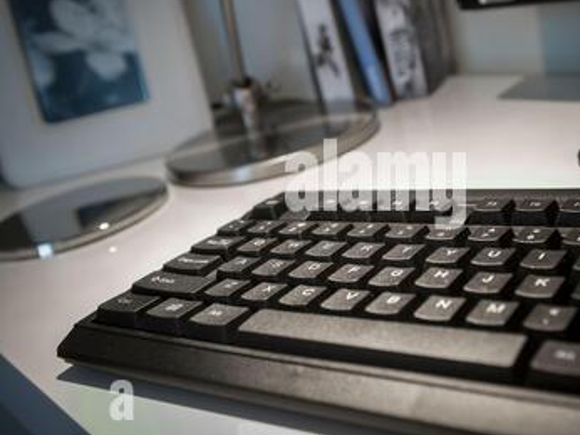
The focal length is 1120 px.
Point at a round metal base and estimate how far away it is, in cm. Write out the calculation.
Pixel: (269, 143)
Edge pixels: (168, 169), (376, 114)
Apparent span = √((376 - 168)² + (169 - 114)²) = 215 px
Real span ≈ 14.2 cm
Depth = focal length × real span / apparent span = 1120 × 14.2 / 215 = 74.0 cm
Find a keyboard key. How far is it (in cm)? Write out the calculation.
Pixel: (386, 343)
Edge pixels: (242, 327), (520, 357)
Apparent span = √((520 - 242)² + (357 - 327)²) = 280 px
Real span ≈ 10.9 cm
Depth = focal length × real span / apparent span = 1120 × 10.9 / 280 = 43.6 cm
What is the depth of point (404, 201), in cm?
52.6
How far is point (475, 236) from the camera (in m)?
0.48
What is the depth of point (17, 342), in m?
0.52
